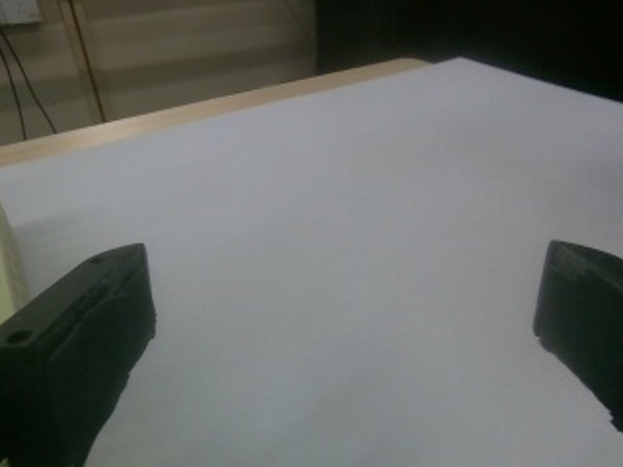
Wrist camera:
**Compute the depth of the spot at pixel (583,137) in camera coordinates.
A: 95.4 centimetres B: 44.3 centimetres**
B: 44.3 centimetres

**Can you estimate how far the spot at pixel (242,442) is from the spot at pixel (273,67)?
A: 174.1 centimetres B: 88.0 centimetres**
A: 174.1 centimetres

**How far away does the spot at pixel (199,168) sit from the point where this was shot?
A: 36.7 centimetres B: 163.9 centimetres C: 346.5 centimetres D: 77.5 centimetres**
A: 36.7 centimetres

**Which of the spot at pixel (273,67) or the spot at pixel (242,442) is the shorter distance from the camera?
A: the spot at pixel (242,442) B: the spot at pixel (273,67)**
A: the spot at pixel (242,442)

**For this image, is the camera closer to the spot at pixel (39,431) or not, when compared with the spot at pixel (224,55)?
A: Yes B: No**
A: Yes

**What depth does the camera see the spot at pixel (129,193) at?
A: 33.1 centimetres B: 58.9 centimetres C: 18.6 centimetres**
A: 33.1 centimetres

